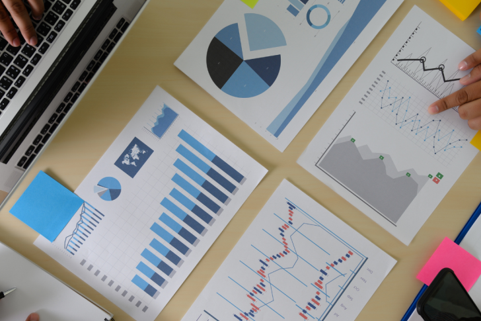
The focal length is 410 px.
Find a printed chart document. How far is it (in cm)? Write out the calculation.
Location: (154, 207)
Edge pixels: (97, 290), (209, 126)
Size in the image = √((209 − 97)² + (290 − 126)²) = 199 px
True size ≈ 28.6 cm
Depth = focal length × true size / size in the image = 410 × 28.6 / 199 = 58.9 cm
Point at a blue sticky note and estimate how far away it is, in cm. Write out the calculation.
Location: (46, 206)
Edge pixels: (13, 205), (80, 207)
Size in the image = √((80 − 13)² + (207 − 205)²) = 67 px
True size ≈ 9.6 cm
Depth = focal length × true size / size in the image = 410 × 9.6 / 67 = 58.7 cm
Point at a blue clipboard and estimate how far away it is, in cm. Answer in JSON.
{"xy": [457, 241], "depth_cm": 59.2}
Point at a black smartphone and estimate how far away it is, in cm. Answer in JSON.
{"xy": [451, 311], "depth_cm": 56.2}
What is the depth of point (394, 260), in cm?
58.6
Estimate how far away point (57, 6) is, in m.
0.48
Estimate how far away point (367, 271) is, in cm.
58.7
